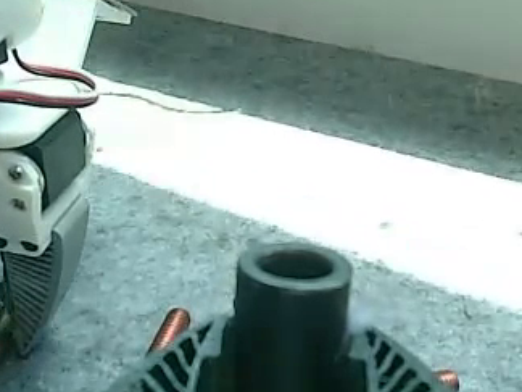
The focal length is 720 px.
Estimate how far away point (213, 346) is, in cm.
11.6
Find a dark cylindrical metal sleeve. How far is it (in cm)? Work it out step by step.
Position in the image: (287, 331)
Opposite edges: (233, 355), (334, 368)
Span in the image = √((334 - 233)² + (368 - 355)²) = 102 px
Real span ≈ 1.7 cm
Depth = focal length × real span / span in the image = 720 × 1.7 / 102 = 12.0 cm
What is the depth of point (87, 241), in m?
0.33
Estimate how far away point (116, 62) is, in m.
0.48
